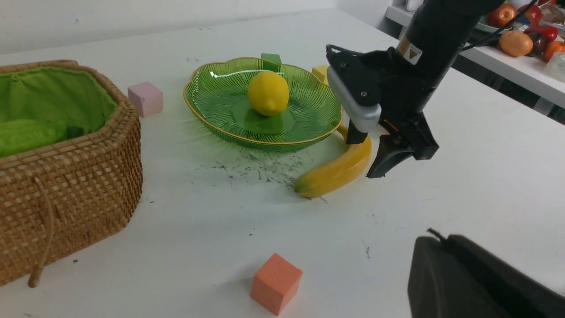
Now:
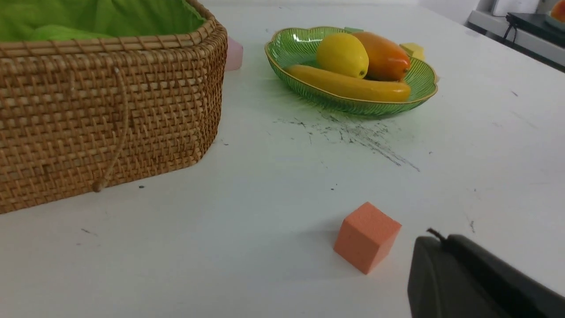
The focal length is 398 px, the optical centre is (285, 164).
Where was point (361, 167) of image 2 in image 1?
[276, 205]
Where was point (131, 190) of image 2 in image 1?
[66, 266]
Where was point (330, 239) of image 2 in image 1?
[247, 287]
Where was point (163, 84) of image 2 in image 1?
[82, 178]
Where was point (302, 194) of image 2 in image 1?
[223, 244]
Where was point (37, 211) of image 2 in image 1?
out of view
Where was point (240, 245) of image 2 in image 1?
[168, 306]
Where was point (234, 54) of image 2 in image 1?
[154, 100]
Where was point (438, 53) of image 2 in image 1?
hidden
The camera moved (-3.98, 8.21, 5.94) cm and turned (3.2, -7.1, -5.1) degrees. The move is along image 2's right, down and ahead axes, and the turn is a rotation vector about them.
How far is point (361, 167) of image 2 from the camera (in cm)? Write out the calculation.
In image 1: (276, 205)
Lens distortion: small
Without the rotation = (276, 205) rotated by (-3.2, 7.1, 5.1) degrees = (321, 229)
Disparity in y = 229 - 167 = 62 px
Pixels from centre = 229 - 164 = 65 px
Depth = (focal length · move down - pixels from centre · move ahead) / disparity = (398 · 8.21 - 65 · 5.94) / 62 = (3267.58 - 386.1) / 62 = 2881.48 / 62 = 46.5 cm
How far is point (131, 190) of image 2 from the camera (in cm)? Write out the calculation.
In image 1: (66, 266)
Lens distortion: small
Without the rotation = (66, 266) rotated by (-3.2, 7.1, 5.1) degrees = (115, 266)
Disparity in y = 266 - 190 = 76 px
Pixels from centre = 266 - 164 = 102 px
Depth = (focal length · move down - pixels from centre · move ahead) / disparity = (398 · 8.21 - 102 · 5.94) / 76 = (3267.58 - 605.88) / 76 = 2661.7 / 76 = 35.0 cm
